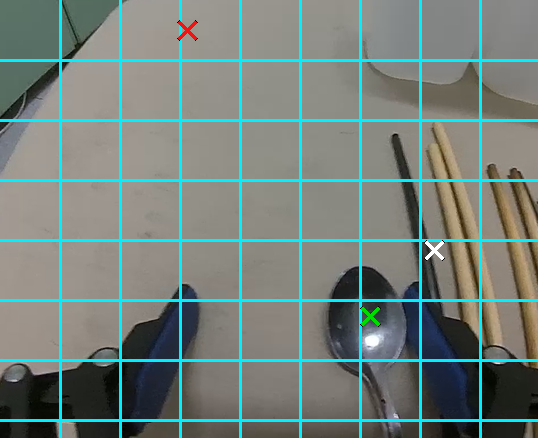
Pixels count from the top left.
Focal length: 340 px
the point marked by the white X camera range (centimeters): 12.7
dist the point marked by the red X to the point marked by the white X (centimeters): 22.4
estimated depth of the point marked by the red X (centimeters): 22.4
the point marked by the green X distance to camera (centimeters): 10.8
